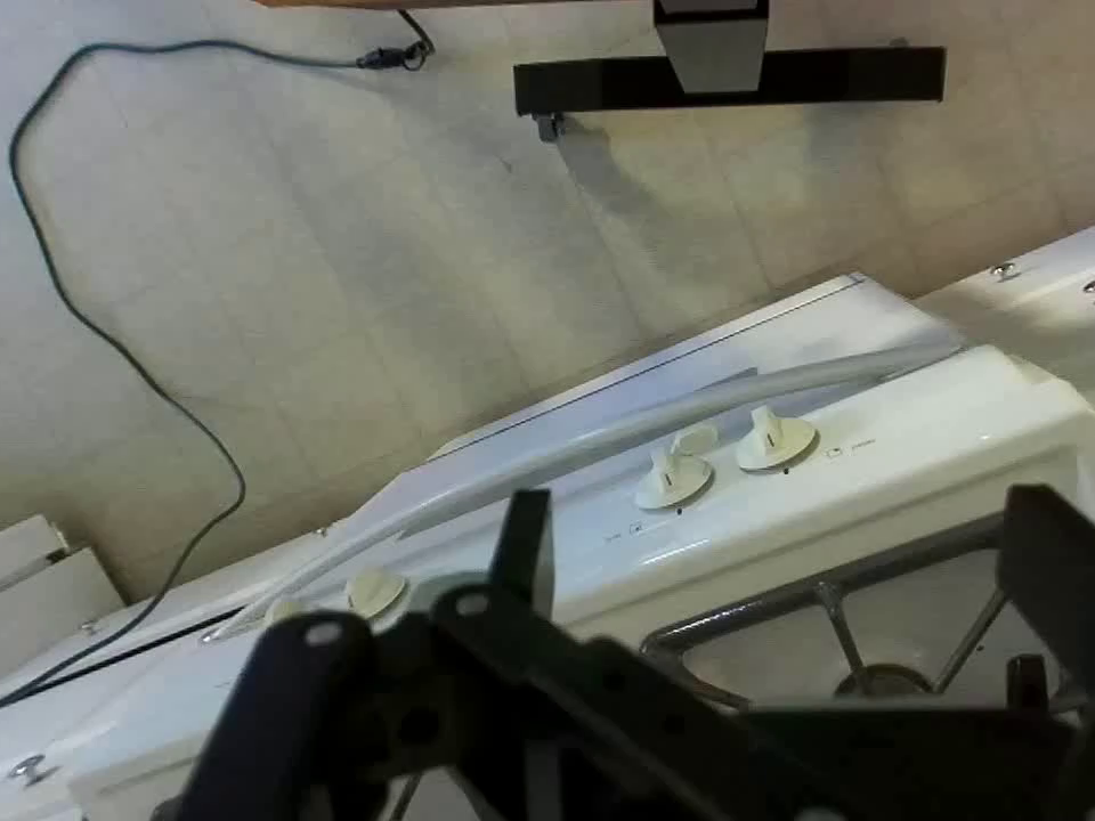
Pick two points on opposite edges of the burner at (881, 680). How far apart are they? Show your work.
Physical size ≈ 5.4 cm
Endpoints: (843, 680), (927, 680)
Size in the image = 927 - 843 = 84 px
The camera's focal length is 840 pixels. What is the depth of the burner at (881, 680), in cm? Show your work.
Distance from the camera = focal length × physical size / size in the image = 840 × 5.4 / 84 = 54.0 cm
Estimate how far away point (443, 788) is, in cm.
59.2
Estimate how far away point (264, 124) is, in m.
1.455
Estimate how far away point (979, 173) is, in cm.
128.6
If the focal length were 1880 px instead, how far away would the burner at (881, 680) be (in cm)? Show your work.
Distance from the camera = focal length × physical size / size in the image = 1880 × 5.4 / 84 = 120.9 cm
